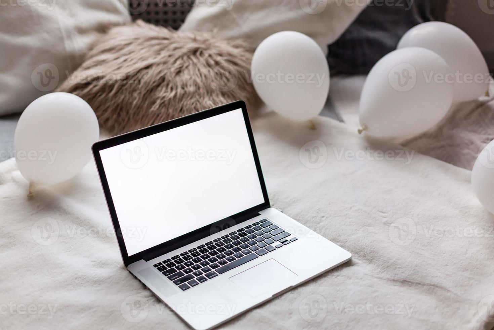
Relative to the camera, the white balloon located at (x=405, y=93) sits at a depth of 1.65 m.
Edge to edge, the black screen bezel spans 0.32 m.
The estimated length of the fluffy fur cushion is 0.48 m.
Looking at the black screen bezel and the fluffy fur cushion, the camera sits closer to the black screen bezel.
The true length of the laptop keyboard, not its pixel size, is 0.25 m.
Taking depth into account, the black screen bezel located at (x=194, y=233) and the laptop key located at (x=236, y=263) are 0.11 m apart.
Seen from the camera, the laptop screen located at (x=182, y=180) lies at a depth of 1.38 m.
